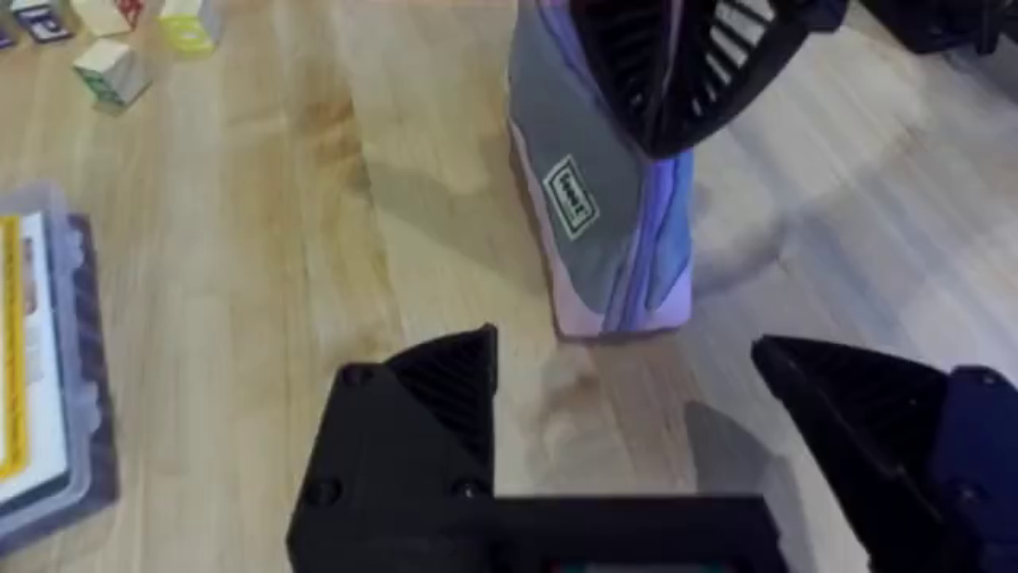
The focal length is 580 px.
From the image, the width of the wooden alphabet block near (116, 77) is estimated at 3.9 centimeters.
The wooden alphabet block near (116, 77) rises 2.9 centimeters from the work surface.
